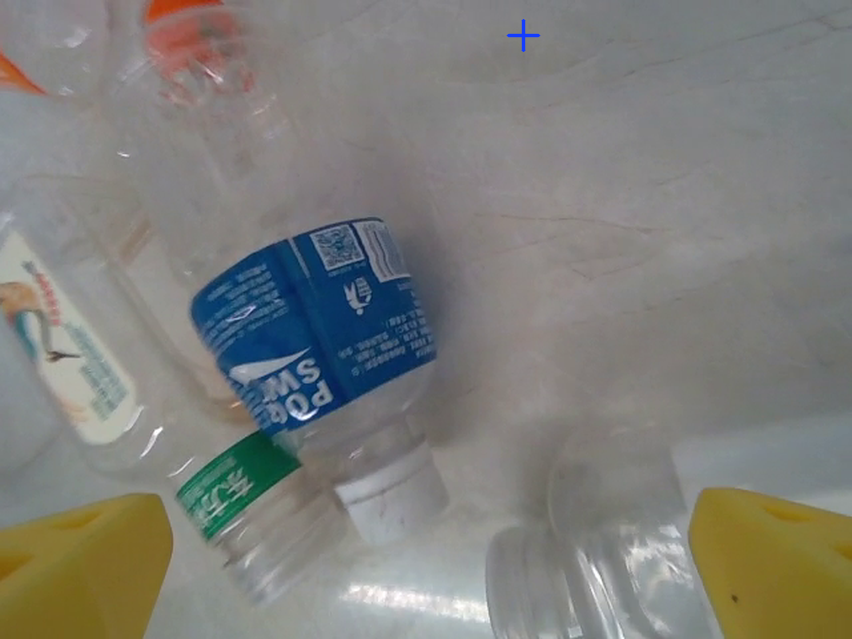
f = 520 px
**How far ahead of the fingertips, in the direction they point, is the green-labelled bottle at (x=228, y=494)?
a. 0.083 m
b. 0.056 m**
b

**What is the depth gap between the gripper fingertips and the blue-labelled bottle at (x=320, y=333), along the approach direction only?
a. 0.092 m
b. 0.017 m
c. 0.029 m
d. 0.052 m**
d

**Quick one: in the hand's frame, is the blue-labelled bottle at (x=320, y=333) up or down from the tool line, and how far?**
up 0.010 m

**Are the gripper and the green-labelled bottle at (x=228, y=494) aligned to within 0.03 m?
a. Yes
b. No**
b

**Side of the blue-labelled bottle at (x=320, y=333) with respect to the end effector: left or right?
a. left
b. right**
a

